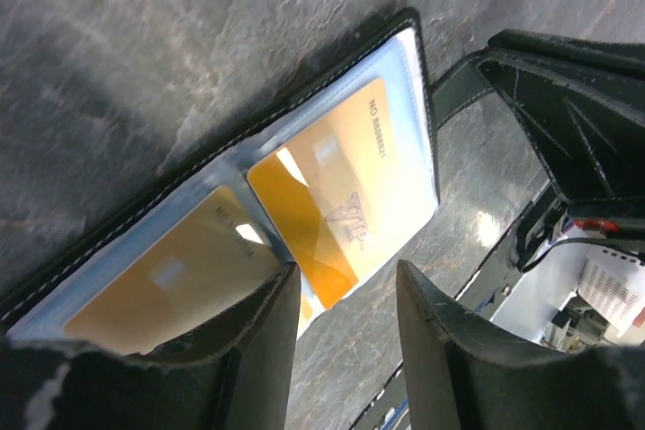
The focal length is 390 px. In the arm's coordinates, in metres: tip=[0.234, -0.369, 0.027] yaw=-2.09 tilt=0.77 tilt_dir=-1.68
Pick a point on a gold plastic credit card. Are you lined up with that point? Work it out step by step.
Gold plastic credit card: at (341, 200)
Where the gripper would land if lowered vertically: (333, 258)
Offset right in the image ≈ 0.004 m
Offset up in the image ≈ 0.025 m
Image right, in the arm's axes = (cos(yaw), sin(yaw)) = (cos(-2.09), sin(-2.09)) = (-0.496, -0.868)
Image up, in the arm's axes = (-sin(yaw), cos(yaw)) = (0.868, -0.496)
Move = offset right × image right + offset up × image up = 0.004 × (-0.496, -0.868) + 0.025 × (0.868, -0.496) = (0.020, -0.016) m
Target = tip + move = (0.234, -0.369) + (0.020, -0.016) = (0.254, -0.385) m
Length of the move = √(0.020² + (-0.016)²) = 0.026 m
Lined up (within 0.02 m)? 0.026 ≥ 0.02, so no
